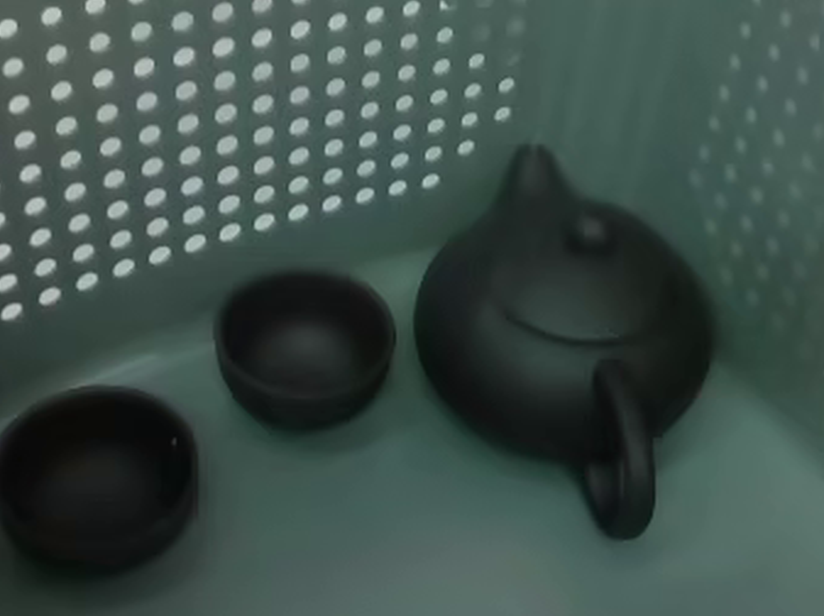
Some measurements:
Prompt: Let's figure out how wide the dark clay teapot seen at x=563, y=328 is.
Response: Looks like 8.0 cm.

